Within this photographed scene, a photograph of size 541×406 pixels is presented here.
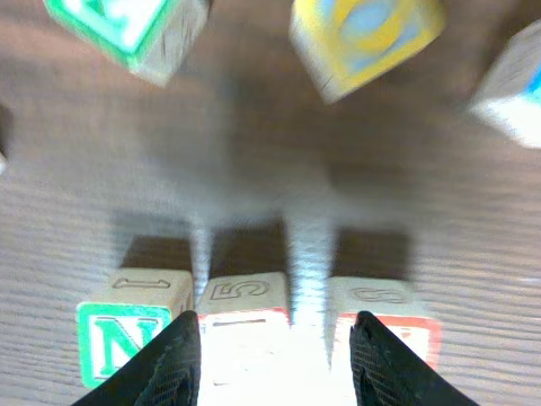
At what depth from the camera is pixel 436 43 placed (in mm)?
127

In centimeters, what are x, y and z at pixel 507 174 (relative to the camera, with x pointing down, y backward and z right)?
(-1.1, -13.4, 8.8)

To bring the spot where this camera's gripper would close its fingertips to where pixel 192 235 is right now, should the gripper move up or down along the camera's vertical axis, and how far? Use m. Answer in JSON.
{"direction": "up", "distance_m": 0.022}

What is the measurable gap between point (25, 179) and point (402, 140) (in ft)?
0.463

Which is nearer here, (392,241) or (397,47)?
(397,47)

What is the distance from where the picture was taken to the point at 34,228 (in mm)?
140

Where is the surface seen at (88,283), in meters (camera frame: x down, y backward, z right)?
(0.032, -0.144, -0.072)

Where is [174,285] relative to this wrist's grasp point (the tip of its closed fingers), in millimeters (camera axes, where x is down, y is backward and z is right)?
(-6, -29, -32)

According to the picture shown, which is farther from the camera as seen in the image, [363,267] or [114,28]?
[363,267]

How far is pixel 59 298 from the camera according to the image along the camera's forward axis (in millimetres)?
146

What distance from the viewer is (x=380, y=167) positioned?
0.135 metres

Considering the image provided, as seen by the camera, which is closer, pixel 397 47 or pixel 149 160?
pixel 397 47

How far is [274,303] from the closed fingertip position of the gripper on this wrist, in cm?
2.2

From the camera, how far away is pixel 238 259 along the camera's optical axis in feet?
0.465

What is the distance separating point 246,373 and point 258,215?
0.054 metres

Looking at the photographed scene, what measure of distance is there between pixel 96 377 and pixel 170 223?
56 millimetres

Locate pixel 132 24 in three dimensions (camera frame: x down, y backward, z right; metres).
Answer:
(-0.048, -0.098, -0.037)

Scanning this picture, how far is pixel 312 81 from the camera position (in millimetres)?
129

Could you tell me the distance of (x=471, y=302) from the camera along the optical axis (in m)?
0.143

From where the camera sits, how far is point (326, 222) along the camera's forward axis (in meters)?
0.138

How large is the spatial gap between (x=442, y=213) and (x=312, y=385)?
0.284 ft

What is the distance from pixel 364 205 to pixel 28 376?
0.508 feet

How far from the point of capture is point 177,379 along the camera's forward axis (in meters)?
0.076

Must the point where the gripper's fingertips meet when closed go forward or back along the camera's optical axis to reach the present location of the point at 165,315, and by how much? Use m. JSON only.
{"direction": "forward", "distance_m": 0.018}

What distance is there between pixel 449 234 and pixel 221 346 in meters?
0.093
